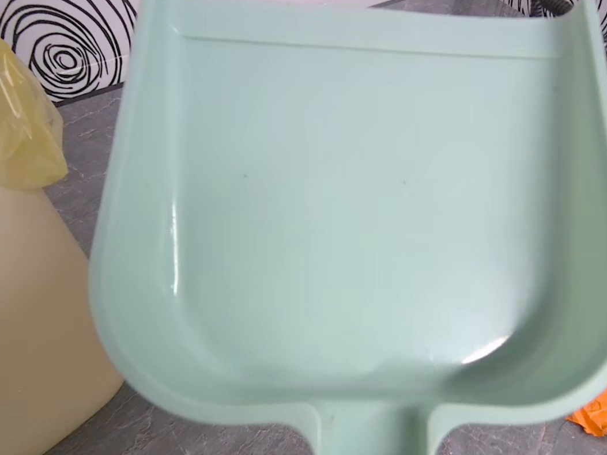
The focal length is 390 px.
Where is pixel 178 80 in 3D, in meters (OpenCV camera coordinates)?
(-0.038, -0.044, 0.141)

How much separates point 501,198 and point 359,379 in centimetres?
7.2

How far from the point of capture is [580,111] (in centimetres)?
11.7

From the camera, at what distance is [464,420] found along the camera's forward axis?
73 millimetres

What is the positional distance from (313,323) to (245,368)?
24mm

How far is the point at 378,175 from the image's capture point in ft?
0.420

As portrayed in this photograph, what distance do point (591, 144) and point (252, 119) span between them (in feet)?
0.358

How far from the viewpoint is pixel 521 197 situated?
0.119m

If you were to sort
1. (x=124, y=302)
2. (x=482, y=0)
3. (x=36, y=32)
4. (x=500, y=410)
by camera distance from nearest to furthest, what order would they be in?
(x=500, y=410) < (x=124, y=302) < (x=36, y=32) < (x=482, y=0)

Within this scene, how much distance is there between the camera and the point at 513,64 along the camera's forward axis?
129 mm

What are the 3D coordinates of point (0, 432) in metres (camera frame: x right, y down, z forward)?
(-0.163, 0.108, 0.237)

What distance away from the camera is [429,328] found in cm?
11.5

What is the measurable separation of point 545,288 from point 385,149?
0.067 m

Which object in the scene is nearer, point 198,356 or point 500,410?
point 500,410

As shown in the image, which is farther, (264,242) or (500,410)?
(264,242)

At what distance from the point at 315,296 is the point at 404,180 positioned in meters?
0.046

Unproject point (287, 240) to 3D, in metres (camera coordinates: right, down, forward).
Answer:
(-0.004, 0.005, 0.127)

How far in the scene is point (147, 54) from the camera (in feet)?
0.435

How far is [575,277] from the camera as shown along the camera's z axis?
0.105 m

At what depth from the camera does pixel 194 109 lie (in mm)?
139

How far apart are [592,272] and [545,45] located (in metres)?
0.076

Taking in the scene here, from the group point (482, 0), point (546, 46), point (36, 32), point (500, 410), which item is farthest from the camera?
point (482, 0)
